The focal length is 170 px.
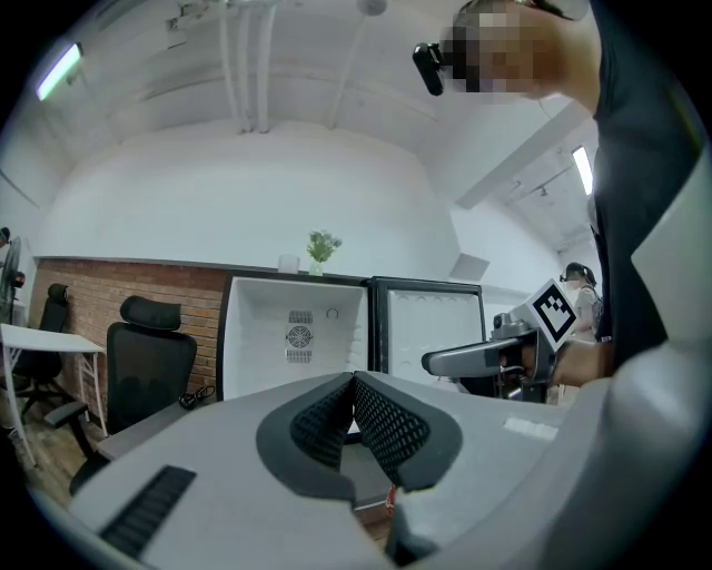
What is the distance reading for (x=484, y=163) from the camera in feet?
3.141

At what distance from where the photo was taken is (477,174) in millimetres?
1033

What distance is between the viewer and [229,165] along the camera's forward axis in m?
0.983

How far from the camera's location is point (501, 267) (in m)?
1.548

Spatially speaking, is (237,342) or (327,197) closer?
(237,342)

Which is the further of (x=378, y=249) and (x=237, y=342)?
(x=378, y=249)

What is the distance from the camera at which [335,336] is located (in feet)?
2.126

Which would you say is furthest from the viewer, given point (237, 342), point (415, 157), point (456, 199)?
point (415, 157)

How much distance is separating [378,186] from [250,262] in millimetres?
1186

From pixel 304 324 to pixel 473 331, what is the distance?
0.609 m

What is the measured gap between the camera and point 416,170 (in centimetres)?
159.3

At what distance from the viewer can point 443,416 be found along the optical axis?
0.049 metres

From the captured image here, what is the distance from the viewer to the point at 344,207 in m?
1.174

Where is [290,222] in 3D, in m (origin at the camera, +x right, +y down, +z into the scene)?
(-0.429, -0.422, 1.025)

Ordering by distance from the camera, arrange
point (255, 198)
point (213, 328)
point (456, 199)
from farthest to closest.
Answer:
point (456, 199), point (255, 198), point (213, 328)

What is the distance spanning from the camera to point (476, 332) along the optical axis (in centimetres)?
49.0

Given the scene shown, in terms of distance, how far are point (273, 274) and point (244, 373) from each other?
33.9cm

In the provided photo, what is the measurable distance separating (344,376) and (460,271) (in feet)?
4.554

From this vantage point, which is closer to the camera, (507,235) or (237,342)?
(237,342)

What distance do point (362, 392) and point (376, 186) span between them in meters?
1.564

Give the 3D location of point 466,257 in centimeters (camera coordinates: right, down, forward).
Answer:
(83.6, -21.6, 113.3)

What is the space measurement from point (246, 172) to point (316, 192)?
59.3 cm

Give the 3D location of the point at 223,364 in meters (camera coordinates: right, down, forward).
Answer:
(-0.335, 0.198, 0.335)
